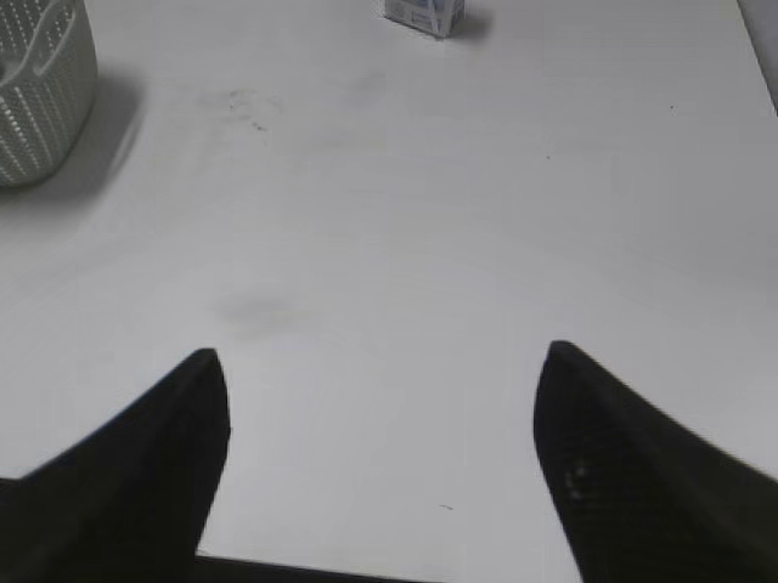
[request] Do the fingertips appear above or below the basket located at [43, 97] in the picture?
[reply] Below
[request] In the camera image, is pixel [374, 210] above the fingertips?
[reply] Yes
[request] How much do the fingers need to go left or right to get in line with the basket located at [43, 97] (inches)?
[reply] Left by 8.0 in
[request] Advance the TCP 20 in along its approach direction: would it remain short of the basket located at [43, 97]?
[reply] No
